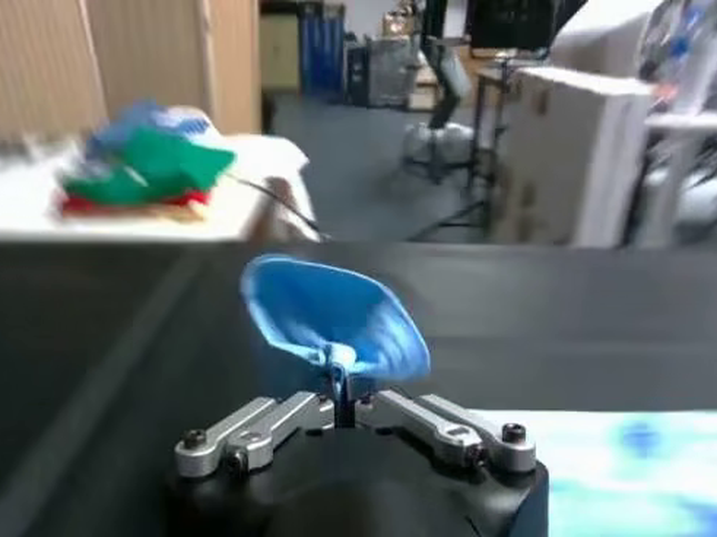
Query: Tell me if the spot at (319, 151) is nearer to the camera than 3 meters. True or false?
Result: False.
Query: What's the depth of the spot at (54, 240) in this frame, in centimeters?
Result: Approximately 60.1 centimeters.
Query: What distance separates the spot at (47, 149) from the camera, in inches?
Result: Approximately 40.2 inches.
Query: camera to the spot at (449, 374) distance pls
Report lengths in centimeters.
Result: Approximately 39.7 centimeters.
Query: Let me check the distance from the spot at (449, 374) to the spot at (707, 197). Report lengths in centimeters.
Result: Approximately 287.9 centimeters.
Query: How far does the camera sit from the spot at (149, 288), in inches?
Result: Approximately 19.8 inches.
